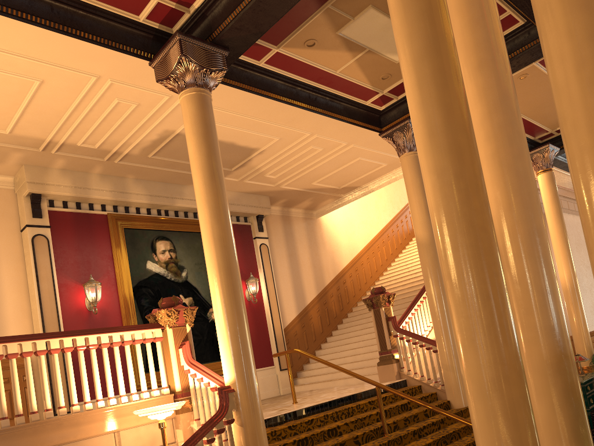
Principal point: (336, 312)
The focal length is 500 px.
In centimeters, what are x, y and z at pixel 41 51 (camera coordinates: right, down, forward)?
(-350, -306, 590)

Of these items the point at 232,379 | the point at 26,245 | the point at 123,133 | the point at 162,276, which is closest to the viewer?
the point at 232,379

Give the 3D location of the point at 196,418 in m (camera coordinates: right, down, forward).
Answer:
(-1.68, 1.28, 6.13)

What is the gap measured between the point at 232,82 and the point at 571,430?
5.83 meters

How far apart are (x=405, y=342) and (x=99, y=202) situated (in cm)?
647

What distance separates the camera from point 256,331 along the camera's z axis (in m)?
11.8

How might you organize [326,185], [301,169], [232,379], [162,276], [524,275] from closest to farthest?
[524,275] < [232,379] < [162,276] < [301,169] < [326,185]

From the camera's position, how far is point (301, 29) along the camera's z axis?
20.5 feet

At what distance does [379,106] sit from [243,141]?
2511 millimetres

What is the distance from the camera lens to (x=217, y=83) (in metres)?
5.93

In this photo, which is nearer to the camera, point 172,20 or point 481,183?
point 481,183

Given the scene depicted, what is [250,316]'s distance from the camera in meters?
11.7

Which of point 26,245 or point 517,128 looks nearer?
point 517,128

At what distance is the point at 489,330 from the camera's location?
2.81 metres

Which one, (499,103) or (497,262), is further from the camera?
(499,103)

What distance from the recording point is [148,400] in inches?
232

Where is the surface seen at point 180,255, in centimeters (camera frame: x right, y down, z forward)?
(-333, -122, 1067)

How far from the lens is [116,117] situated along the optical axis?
299 inches

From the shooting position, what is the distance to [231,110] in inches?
315

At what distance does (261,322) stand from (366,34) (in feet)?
22.7

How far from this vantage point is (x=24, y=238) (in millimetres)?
8709

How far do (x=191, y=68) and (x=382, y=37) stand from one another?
2.66 m

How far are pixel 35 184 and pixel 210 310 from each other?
158 inches
